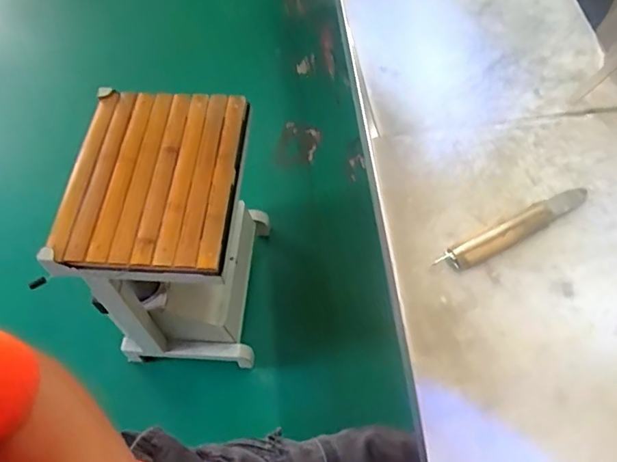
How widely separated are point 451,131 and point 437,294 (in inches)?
8.54

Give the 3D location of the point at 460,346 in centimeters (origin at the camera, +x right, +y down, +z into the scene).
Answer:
(13.9, 10.6, 49.7)

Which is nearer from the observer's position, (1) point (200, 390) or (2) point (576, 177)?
(2) point (576, 177)

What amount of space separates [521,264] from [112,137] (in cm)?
75.6

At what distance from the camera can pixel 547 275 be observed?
1.729 ft

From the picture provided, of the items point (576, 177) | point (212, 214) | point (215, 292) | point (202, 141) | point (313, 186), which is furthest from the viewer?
point (313, 186)

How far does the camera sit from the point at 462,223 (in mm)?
569

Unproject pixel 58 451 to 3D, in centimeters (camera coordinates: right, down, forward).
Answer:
(-16.5, 14.6, 35.9)

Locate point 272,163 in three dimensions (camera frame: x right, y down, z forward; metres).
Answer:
(-0.112, -0.210, 1.687)

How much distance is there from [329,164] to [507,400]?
1.239m

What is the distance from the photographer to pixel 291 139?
67.46 inches

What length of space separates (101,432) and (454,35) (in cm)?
63.1

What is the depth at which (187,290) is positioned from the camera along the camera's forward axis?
1.115 m

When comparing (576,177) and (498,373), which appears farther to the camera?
(576,177)

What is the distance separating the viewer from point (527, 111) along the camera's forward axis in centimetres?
63.9

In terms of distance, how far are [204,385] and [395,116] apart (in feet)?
3.183

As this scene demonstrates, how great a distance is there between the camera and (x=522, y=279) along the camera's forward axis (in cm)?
52.6

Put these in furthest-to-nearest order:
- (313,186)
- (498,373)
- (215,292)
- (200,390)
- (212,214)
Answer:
(313,186), (200,390), (215,292), (212,214), (498,373)

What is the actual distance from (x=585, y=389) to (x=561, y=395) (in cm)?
2.2

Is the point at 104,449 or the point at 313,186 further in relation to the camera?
the point at 313,186

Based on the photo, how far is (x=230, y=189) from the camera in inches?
36.65

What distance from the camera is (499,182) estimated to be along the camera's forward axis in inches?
23.28

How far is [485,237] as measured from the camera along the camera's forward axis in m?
0.538
